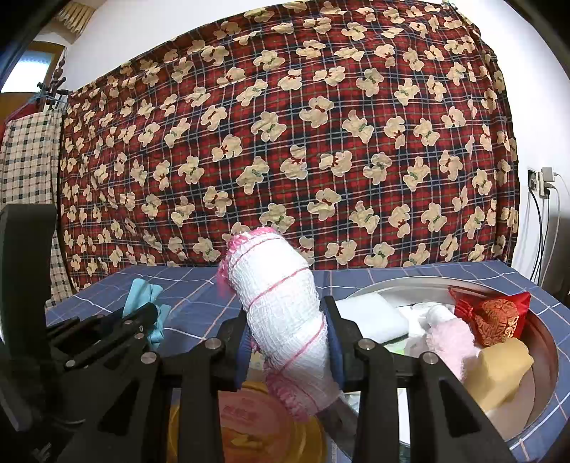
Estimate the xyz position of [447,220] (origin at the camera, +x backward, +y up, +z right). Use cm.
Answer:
(-44.5, 6.4, 40.5)

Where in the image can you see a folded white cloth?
[374,317]

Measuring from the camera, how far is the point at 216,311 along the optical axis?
347 mm

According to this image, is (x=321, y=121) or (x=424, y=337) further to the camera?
(x=321, y=121)

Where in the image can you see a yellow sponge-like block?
[499, 370]

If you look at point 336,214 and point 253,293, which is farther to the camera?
point 336,214

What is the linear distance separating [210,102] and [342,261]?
0.52m

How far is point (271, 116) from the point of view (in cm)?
41.8

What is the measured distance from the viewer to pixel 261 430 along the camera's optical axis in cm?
10.0

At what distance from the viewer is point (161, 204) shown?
0.51m

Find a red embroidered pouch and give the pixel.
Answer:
(495, 317)

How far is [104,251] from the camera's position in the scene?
616 millimetres

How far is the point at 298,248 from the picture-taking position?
514 millimetres

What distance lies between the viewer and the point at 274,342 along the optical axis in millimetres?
88

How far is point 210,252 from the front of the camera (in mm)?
538

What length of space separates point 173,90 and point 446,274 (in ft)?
2.82

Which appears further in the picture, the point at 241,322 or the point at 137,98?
the point at 137,98

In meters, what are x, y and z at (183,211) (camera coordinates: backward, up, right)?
(-0.506, 0.086, -0.264)

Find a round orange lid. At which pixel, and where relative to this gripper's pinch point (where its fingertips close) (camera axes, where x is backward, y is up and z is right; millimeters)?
(249,420), offset (22, -78, -26)

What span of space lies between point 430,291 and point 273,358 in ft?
0.93

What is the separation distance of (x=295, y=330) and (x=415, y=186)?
49.6 cm
